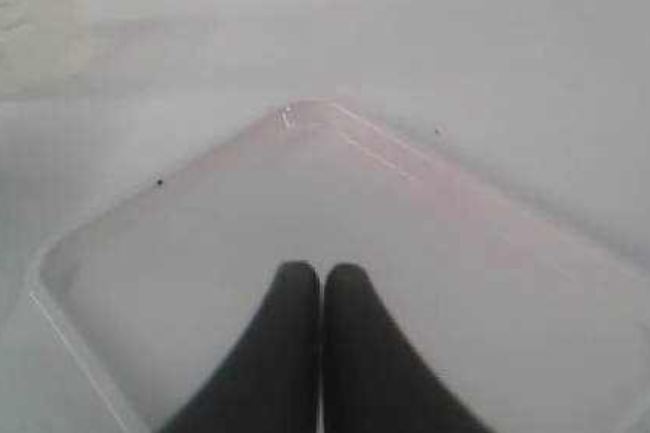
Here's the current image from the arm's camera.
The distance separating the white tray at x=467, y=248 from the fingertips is 220mm.
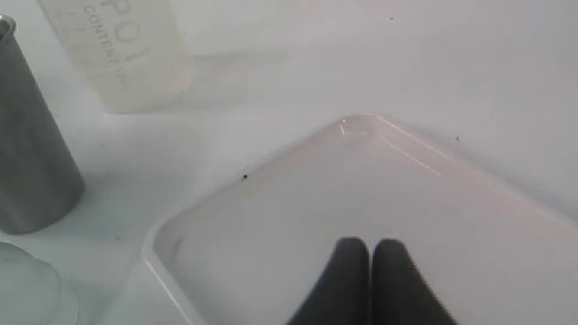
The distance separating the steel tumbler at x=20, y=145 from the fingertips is 315mm.
